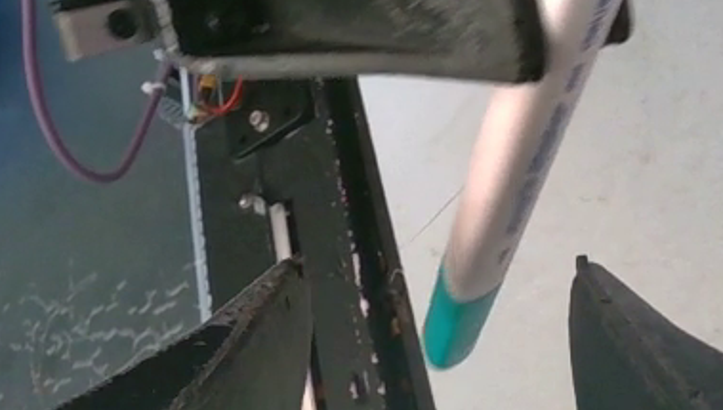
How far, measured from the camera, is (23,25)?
82.8 centimetres

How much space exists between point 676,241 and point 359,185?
0.664 feet

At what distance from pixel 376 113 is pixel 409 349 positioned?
147mm

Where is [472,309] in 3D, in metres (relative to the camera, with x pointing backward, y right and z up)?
(-0.154, 0.021, -0.020)

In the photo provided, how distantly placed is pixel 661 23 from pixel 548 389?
18.9 centimetres

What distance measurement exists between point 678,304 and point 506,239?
0.817 feet

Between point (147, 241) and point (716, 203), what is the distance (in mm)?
401

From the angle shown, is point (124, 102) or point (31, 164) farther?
point (31, 164)

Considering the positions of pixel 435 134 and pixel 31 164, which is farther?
pixel 31 164

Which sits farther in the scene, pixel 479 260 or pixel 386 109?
pixel 386 109

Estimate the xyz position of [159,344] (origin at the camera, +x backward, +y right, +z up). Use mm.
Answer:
(-569, -133, -93)

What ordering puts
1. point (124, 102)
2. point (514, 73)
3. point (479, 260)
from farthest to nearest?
point (124, 102), point (479, 260), point (514, 73)

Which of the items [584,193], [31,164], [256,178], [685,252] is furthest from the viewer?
[31,164]

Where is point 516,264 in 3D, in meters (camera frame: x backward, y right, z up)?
(-0.414, 0.079, -0.030)

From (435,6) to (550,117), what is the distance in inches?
0.88

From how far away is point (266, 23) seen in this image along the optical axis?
0.516ft

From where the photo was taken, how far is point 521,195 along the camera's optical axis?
12.9 cm

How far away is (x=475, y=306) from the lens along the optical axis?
0.503 ft

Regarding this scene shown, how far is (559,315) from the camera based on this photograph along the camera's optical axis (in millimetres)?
391

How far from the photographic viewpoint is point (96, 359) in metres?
0.609

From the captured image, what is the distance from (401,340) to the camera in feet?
1.474

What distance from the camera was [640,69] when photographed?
0.397m

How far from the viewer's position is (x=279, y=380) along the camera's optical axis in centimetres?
11.9
